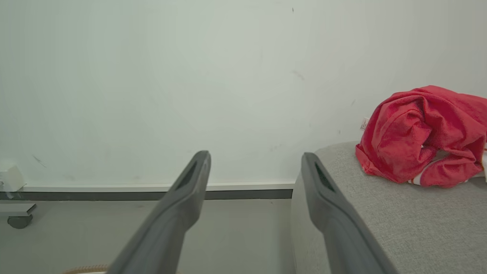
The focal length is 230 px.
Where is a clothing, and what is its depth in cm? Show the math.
Pixel: (431, 119)
Edge pixels: (458, 183), (475, 96)
Apparent size = sqrt((475 - 458)**2 + (183 - 96)**2) = 89 px
True size ~ 10.9 cm
Depth = focal length * true size / apparent size = 230 * 10.9 / 89 = 28.2 cm
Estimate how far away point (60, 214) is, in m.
0.808
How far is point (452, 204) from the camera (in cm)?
27.5
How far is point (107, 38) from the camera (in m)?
0.611
